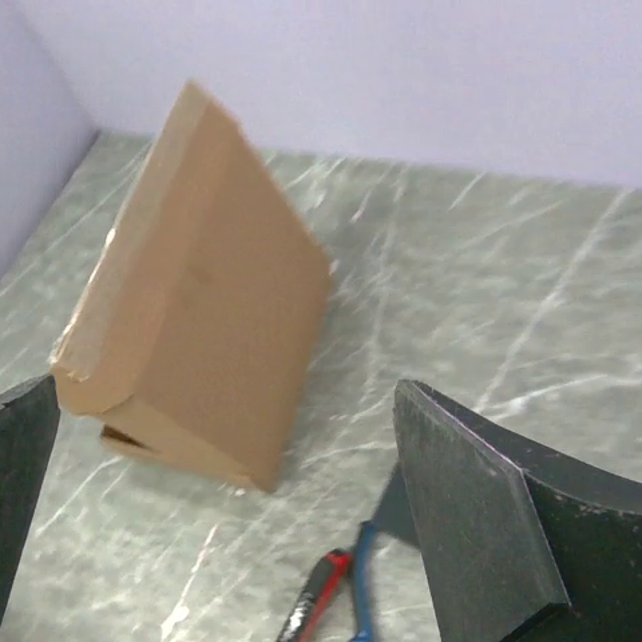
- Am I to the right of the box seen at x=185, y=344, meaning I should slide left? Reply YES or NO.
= YES
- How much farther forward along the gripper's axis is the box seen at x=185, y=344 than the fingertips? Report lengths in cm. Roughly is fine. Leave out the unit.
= 19
